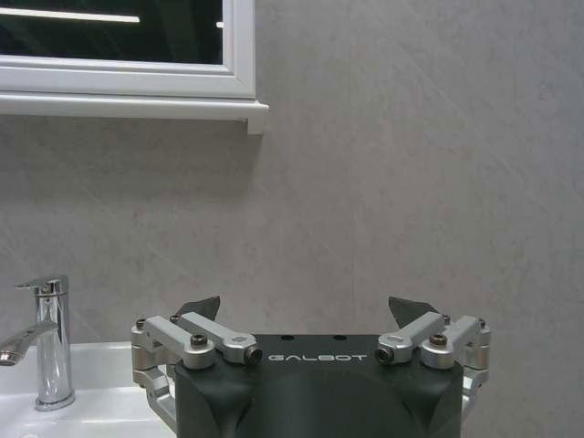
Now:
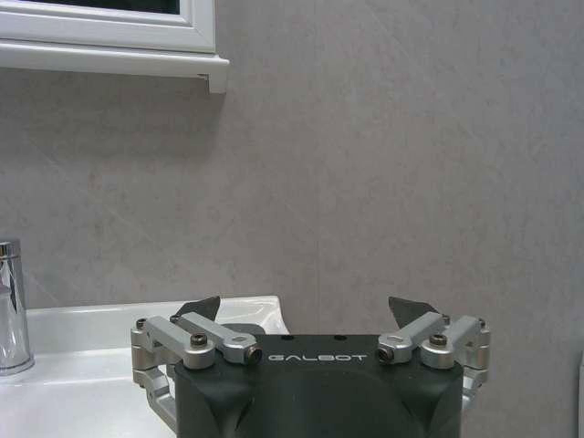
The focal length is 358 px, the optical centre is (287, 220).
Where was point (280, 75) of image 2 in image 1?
[315, 116]
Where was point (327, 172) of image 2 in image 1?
[362, 210]
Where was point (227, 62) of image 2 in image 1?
[266, 107]
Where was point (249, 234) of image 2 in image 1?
[284, 272]
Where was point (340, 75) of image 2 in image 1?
[375, 114]
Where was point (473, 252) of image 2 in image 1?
[517, 291]
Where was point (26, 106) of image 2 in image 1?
[79, 150]
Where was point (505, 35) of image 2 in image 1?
[543, 70]
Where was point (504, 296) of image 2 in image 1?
[554, 339]
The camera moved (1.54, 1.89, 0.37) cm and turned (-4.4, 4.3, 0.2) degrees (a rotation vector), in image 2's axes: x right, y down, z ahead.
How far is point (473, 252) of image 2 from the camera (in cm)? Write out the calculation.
Same point in image 1: (517, 291)
Lens distortion: small
With the camera's turn undone = (517, 291) rotated by (4.4, -4.3, -0.2) degrees = (479, 260)
Parallax in y = 260 - 252 = 8 px, too small to triangulate
Estimated depth ≈ 74.2 cm
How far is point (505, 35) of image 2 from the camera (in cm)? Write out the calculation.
Same point in image 1: (543, 70)
Lens distortion: small
With the camera's turn undone = (543, 70) rotated by (4.4, -4.3, -0.2) degrees = (512, 44)
Parallax in y = 44 - 35 = 9 px, too small to triangulate
Estimated depth ≈ 72.3 cm
